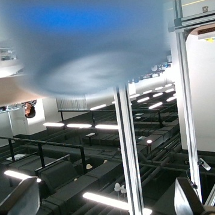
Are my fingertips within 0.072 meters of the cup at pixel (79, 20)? no
